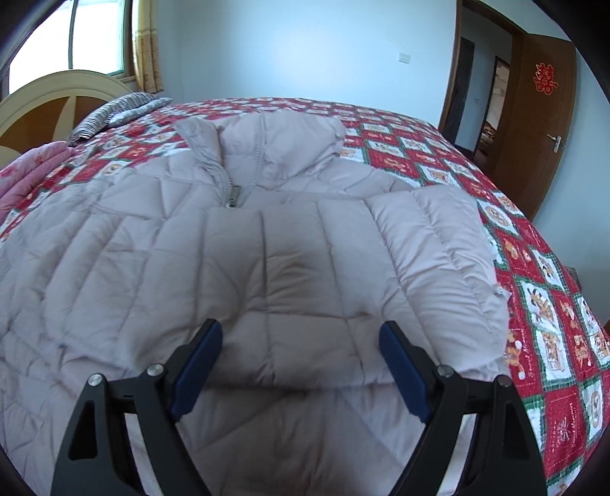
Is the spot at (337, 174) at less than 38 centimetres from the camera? yes
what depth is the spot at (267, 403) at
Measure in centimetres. 9.7
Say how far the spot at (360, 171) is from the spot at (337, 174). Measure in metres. 0.034
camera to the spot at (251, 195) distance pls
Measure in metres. 0.240
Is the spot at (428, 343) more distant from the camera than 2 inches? yes
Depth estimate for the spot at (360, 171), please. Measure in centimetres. 27.9
